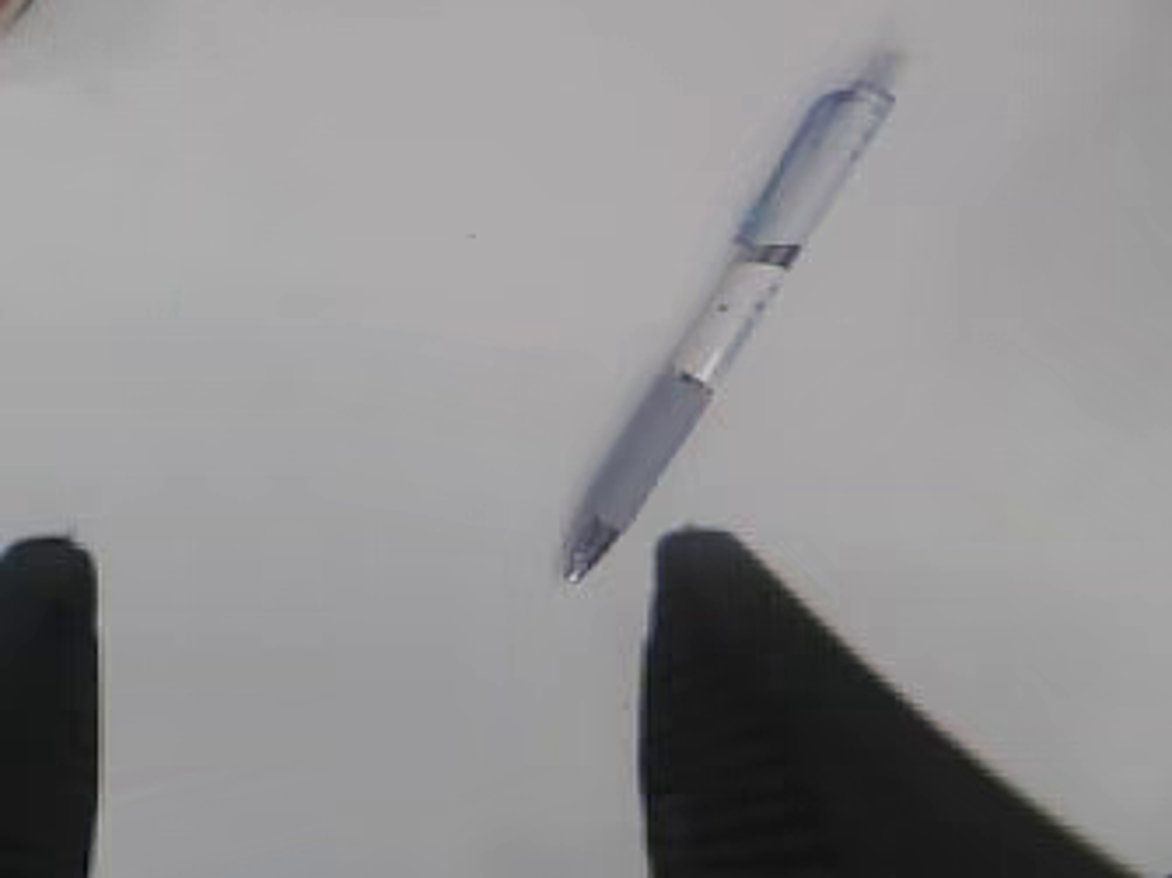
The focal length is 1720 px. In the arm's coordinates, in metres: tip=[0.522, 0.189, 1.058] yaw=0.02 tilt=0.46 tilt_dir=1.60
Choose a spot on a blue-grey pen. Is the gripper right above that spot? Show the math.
Blue-grey pen: at (739, 316)
Where the gripper would land: (360, 449)
Gap right in the picture ≈ 0.089 m
Gap up in the picture ≈ 0.032 m
Picture right, in the arm's axes = (cos(yaw), sin(yaw)) = (cos(0.02), sin(0.02)) = (1.000, 0.020)
Picture up, in the arm's axes = (-sin(yaw), cos(yaw)) = (-0.020, 1.000)
Move = gap right × picture right + gap up × picture up = 0.089 × (1.000, 0.020) + 0.032 × (-0.020, 1.000) = (0.088, 0.034) m
Target = tip + move = (0.522, 0.189) + (0.088, 0.034) = (0.610, 0.223) m
Length of the move = √(0.088² + 0.034²) = 0.094 m
Lined up (within 0.02 m)? 0.094 ≥ 0.02, so no
